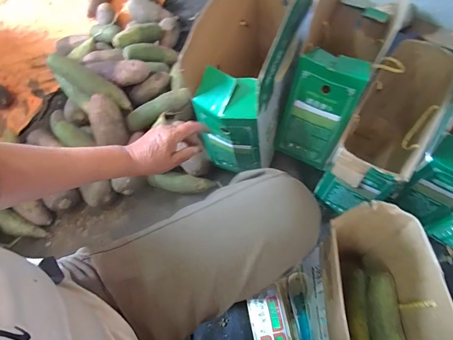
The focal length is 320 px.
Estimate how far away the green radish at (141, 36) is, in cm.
97.3
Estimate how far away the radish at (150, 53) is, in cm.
95.5
